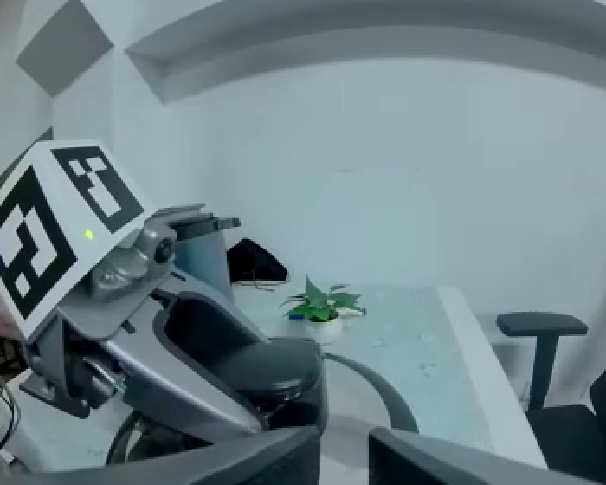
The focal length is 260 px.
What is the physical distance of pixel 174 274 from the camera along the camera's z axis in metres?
0.192

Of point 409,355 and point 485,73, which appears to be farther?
point 485,73

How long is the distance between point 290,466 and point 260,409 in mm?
67

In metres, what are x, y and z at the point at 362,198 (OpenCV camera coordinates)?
(0.151, -0.117, 0.671)

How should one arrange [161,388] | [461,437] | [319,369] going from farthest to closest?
1. [461,437]
2. [319,369]
3. [161,388]

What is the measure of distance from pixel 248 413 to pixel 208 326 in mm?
85

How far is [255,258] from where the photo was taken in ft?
2.384

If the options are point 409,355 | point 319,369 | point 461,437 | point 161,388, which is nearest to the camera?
point 161,388

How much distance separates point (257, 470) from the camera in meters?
0.058

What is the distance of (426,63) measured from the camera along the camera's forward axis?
56.5 centimetres

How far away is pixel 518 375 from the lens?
0.586m

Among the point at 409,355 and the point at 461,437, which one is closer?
the point at 461,437

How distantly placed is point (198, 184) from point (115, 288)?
75.9cm

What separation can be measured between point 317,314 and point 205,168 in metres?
0.631

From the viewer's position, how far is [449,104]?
0.565 meters

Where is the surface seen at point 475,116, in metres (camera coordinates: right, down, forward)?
(0.402, -0.330, 0.549)

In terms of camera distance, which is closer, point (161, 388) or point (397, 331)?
point (161, 388)

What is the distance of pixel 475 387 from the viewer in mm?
238

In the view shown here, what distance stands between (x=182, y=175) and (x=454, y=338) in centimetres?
86.7

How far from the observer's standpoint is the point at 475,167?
1.861 ft

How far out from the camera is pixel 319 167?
69.4 cm

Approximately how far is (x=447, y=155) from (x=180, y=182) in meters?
0.777

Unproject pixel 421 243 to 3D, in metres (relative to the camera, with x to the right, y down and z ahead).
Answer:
(0.305, -0.006, 0.639)
